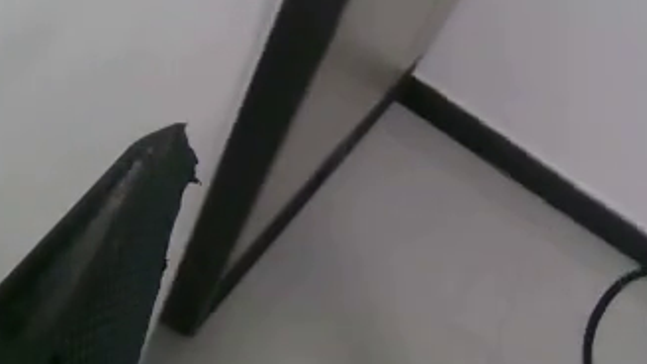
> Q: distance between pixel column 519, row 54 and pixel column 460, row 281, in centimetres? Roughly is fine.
45 centimetres.
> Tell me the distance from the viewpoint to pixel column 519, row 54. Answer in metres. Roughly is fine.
1.21 metres.
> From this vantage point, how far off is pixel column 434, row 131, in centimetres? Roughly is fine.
135 centimetres.
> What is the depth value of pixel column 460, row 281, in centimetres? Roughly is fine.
112 centimetres.
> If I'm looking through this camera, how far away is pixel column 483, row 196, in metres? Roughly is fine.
1.32 metres.
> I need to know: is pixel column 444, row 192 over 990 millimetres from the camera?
Yes.
